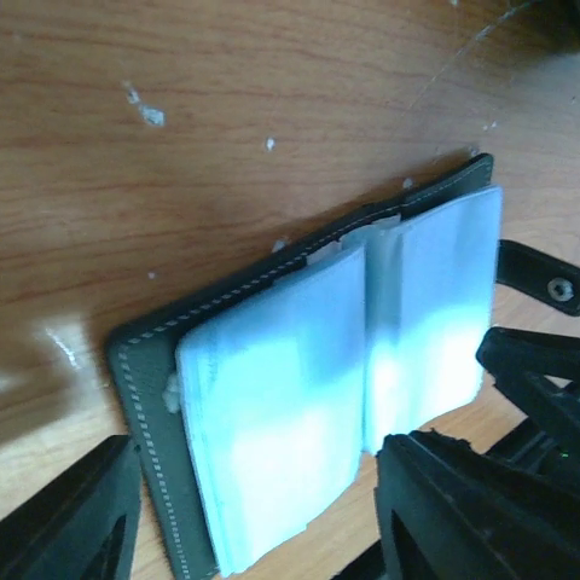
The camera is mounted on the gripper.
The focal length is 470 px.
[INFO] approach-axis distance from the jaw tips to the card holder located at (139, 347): 1.4 cm.
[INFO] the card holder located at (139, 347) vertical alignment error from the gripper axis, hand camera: Up by 1.9 cm.
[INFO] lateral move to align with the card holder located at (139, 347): Left by 2.5 cm.
